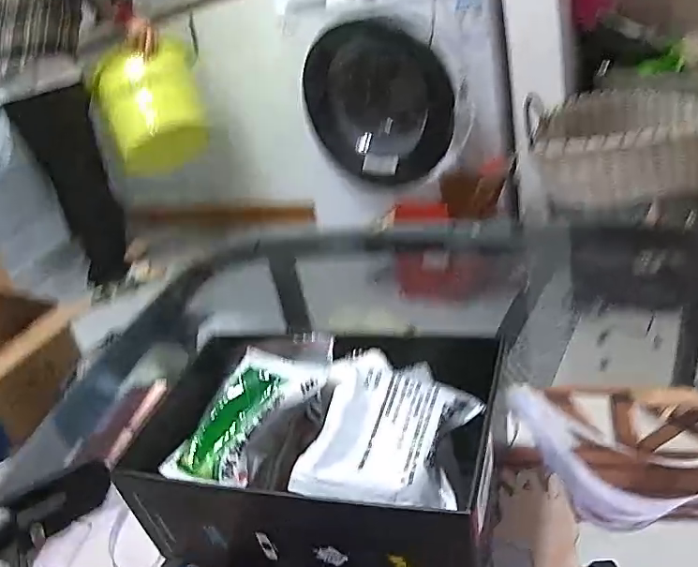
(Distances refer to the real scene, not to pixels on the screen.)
Operator: Could you work out the distance between the point at (1, 406) and the point at (49, 491)?
Robot: 121.3 centimetres
Operator: How far is it from the point at (272, 385) over to the point at (452, 383)?
Robot: 9.7 centimetres
Operator: Compute the depth of the point at (49, 491) in camera coordinates.
Robot: 14.2 centimetres
Operator: Seen from the camera, which is farther off, the point at (1, 406) or the point at (239, 201)?
Robot: the point at (239, 201)
